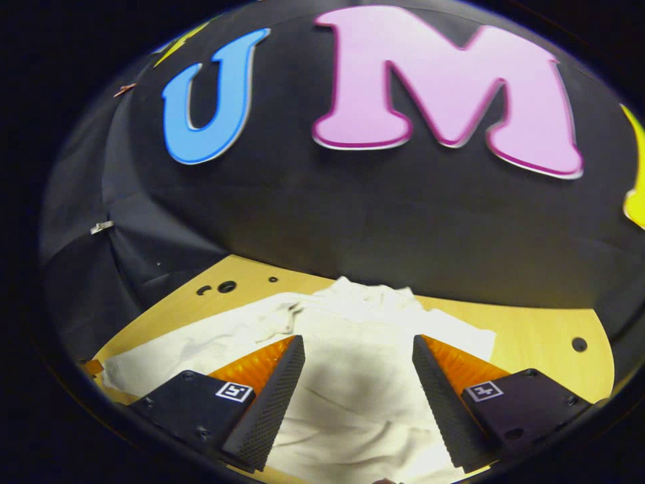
Question: Find the depth of the spot at pixel (359, 224).
Answer: 35.6 cm.

Question: Depth of the spot at pixel (531, 187) from the viewer?
Answer: 17.5 cm.

Question: Quick sanity check: the spot at pixel (300, 132) more than 60 cm out from the camera?
Answer: No.

Question: From where this photo was taken, how far away is the spot at pixel (194, 370)?
Answer: 25.9 cm.

Question: which one is more distant the spot at pixel (211, 271) or the spot at pixel (497, 354)
Answer: The spot at pixel (211, 271).

Question: How far off is the spot at pixel (240, 150) from whoever took this picture?
Answer: 33.4 cm.

Question: How much distance lies between the spot at pixel (300, 132) and the spot at pixel (194, 370), point to point?
Answer: 46.2 cm.

